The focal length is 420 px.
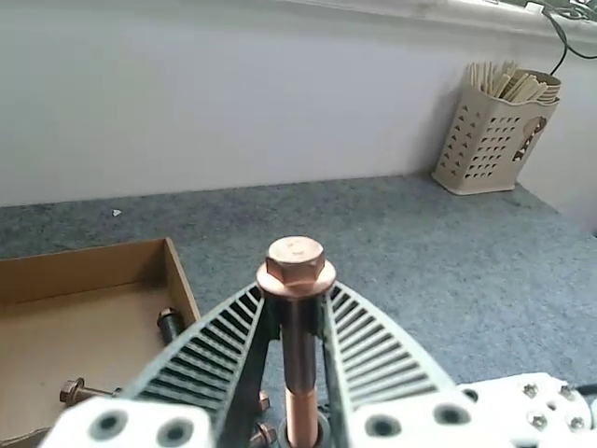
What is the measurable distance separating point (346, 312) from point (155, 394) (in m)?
0.051

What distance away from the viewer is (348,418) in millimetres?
78

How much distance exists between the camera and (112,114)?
444mm

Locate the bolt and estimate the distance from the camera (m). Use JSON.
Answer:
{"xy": [298, 369], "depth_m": 0.131}

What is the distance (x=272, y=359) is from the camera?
361mm

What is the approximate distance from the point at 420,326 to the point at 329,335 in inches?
13.79

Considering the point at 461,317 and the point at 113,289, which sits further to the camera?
the point at 461,317

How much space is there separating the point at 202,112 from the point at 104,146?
11.2 cm

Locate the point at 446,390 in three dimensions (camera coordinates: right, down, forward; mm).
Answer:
(29, 33, 83)

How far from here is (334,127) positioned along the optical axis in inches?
22.63

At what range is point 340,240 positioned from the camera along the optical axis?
51.7 centimetres

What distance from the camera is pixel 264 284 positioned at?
0.394 ft

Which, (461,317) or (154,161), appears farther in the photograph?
(154,161)

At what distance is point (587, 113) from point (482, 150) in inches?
11.39

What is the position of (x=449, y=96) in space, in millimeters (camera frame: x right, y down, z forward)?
(223, -188, 628)

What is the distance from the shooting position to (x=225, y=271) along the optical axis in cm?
43.9

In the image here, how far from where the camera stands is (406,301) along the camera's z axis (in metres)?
0.451

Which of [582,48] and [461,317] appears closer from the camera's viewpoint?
[461,317]
